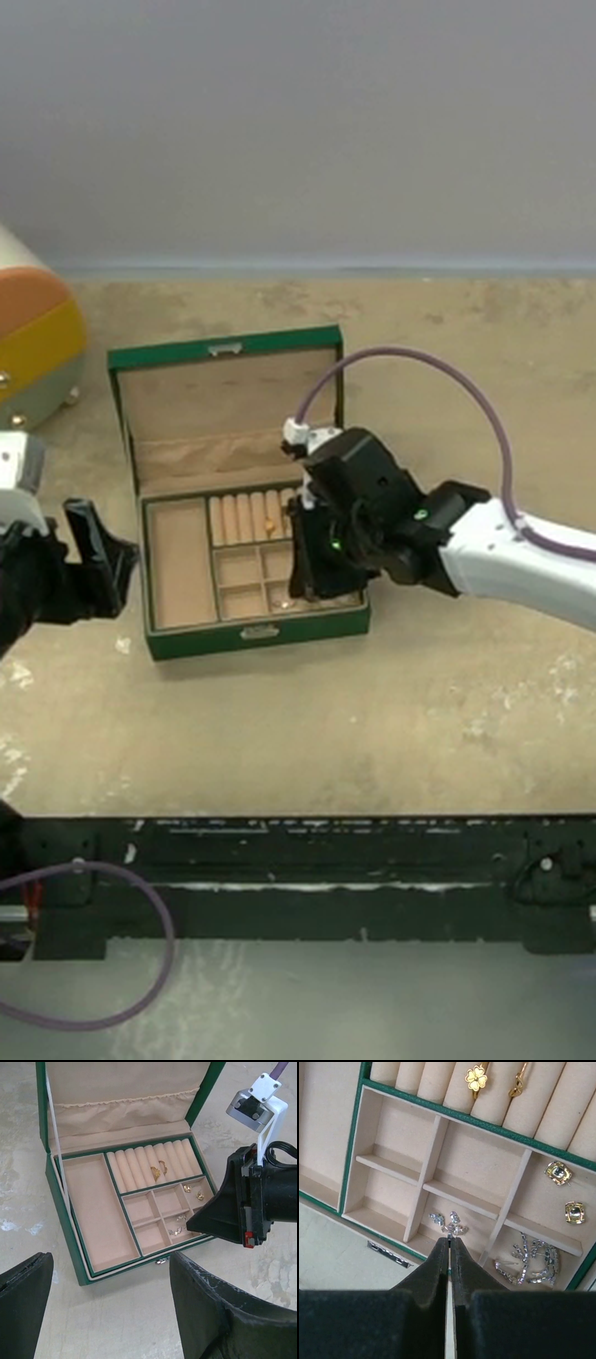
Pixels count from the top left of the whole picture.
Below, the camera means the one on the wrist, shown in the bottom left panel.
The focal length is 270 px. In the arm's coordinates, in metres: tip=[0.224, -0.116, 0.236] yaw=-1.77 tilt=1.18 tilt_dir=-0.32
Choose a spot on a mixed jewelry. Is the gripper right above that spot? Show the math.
Mixed jewelry: pixel (157, 1171)
Where the gripper would land: (69, 1284)
Error right in the image ≈ 0.105 m
Error up in the image ≈ 0.151 m
Image right, in the arm's axes = (cos(yaw), sin(yaw)) = (cos(-1.77), sin(-1.77)) = (-0.198, -0.980)
Image up, in the arm's axes = (-sin(yaw), cos(yaw)) = (0.980, -0.198)
Move = error right × image right + error up × image up = 0.105 × (-0.198, -0.980) + 0.151 × (0.980, -0.198) = (0.127, -0.133) m
Target = tip + move = (0.224, -0.116) + (0.127, -0.133) = (0.351, -0.249) m
Distance to move = √(0.127² + (-0.133)²) = 0.184 m
Lined up (within 0.02 m)? 0.184 ≥ 0.02, so no
